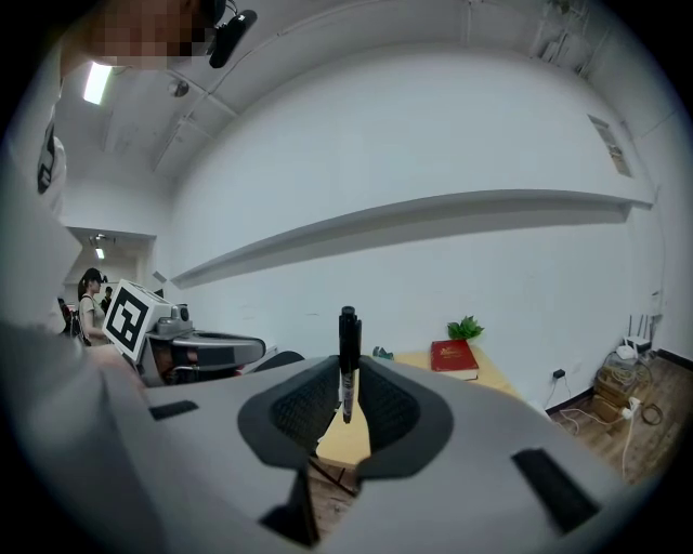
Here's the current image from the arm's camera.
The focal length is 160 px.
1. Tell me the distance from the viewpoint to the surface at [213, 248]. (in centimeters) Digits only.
117.2
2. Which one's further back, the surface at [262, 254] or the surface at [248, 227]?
surface at [262, 254]
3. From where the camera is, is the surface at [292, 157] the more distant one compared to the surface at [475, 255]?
yes
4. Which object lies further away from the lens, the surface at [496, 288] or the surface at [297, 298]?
surface at [297, 298]
